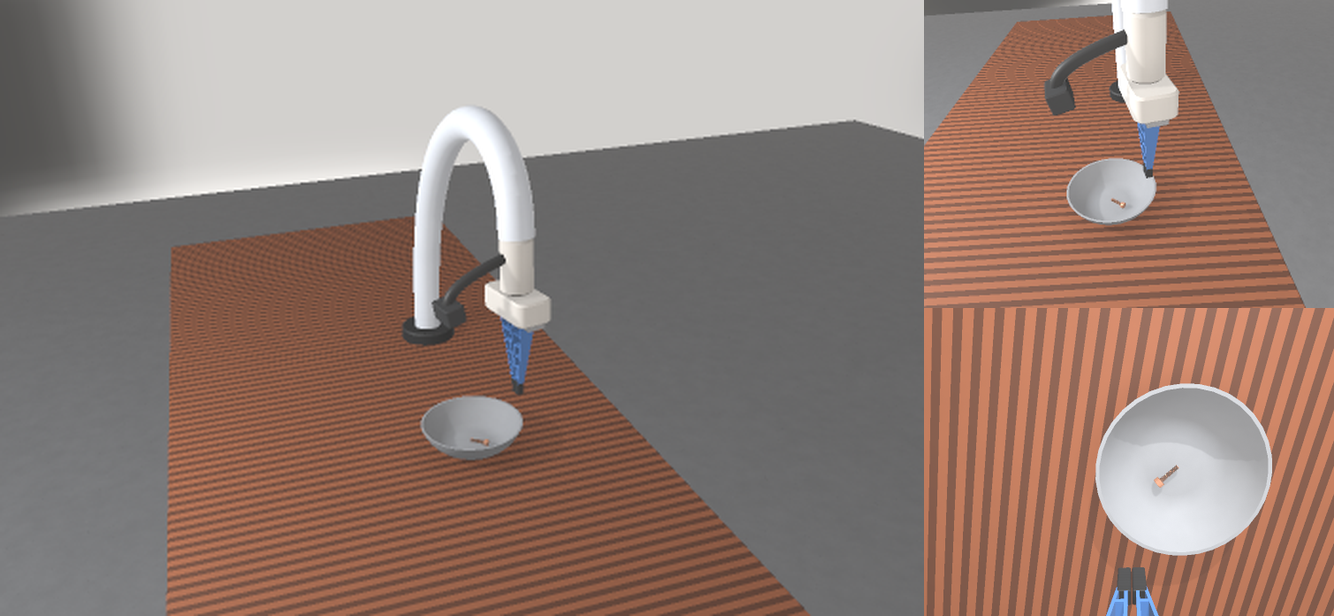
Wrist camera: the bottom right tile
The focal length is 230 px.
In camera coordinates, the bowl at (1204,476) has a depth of 213 mm.
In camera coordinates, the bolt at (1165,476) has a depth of 207 mm.
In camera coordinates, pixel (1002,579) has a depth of 239 mm.
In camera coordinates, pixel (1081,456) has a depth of 215 mm.
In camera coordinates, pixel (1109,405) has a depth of 206 mm.
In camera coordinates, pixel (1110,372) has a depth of 201 mm.
